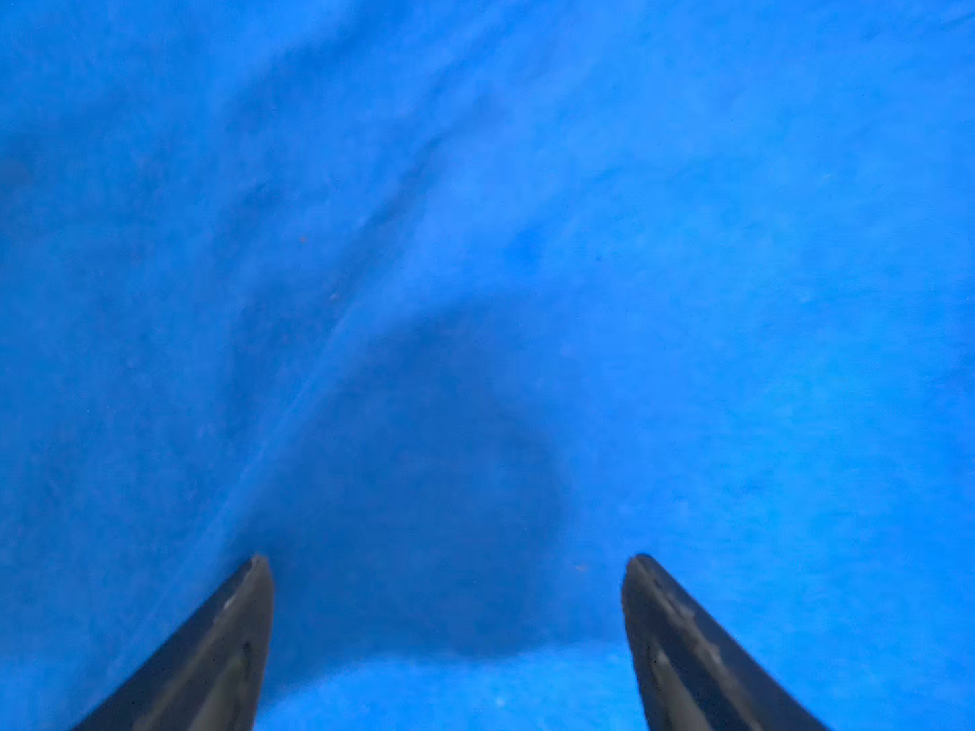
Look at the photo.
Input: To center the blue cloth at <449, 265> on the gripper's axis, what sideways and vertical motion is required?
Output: right: 0.2 centimetres, up: 4.8 centimetres
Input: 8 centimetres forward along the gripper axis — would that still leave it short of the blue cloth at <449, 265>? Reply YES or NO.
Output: NO
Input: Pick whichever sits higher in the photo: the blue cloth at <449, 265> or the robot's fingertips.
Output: the blue cloth at <449, 265>
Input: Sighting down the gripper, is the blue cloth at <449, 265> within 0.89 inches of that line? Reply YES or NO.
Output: NO
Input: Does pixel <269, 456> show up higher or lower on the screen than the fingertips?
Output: higher
